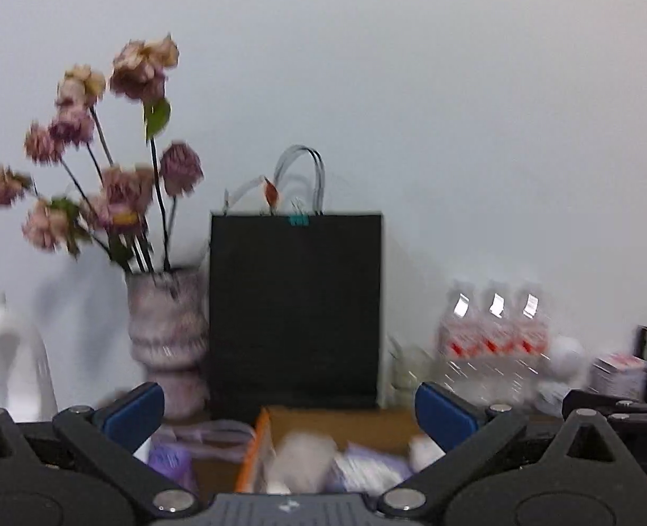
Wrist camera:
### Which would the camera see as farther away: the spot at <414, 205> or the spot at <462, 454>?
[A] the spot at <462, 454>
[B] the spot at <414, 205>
B

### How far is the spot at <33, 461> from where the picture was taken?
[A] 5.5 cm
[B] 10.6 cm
A

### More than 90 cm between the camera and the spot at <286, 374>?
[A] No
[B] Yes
A

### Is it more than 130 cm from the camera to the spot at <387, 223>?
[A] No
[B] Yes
A

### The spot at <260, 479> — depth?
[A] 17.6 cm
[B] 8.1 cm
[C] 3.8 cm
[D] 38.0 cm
D

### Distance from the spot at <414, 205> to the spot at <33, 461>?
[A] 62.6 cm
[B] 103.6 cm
A

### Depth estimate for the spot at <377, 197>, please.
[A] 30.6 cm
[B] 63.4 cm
B

